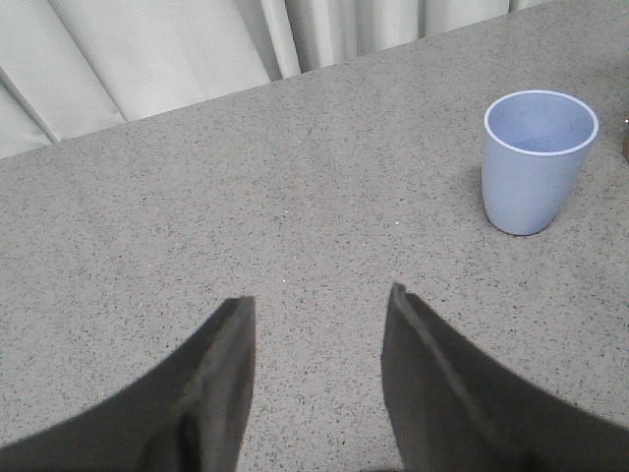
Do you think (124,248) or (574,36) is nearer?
(124,248)

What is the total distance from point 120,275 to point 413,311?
0.413m

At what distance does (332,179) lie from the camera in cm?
50.7

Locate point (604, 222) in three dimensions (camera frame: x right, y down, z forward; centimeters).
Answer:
(24.9, 0.7, 41.8)

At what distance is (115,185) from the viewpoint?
552 millimetres

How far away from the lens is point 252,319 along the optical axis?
0.114 metres

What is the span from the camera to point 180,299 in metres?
0.430

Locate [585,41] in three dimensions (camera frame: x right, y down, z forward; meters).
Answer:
(0.337, -0.215, 0.607)

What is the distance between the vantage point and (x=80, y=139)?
62.4 cm

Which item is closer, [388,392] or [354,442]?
[388,392]

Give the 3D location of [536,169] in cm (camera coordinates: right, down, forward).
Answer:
(15.8, -3.2, 34.8)

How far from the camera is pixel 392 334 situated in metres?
0.111

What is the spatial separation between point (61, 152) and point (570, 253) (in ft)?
1.901

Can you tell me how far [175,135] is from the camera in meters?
0.601

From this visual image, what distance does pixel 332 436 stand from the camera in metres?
0.334

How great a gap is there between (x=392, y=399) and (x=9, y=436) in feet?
1.248

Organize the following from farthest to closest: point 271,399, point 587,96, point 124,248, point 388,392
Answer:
1. point 587,96
2. point 124,248
3. point 271,399
4. point 388,392

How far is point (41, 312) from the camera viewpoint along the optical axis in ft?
1.456

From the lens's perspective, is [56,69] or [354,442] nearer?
[354,442]

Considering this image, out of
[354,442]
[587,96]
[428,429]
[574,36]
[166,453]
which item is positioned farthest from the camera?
[574,36]

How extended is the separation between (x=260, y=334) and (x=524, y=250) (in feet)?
0.763

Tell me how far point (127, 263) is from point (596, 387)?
0.404 meters

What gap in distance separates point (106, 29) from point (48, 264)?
0.278 meters
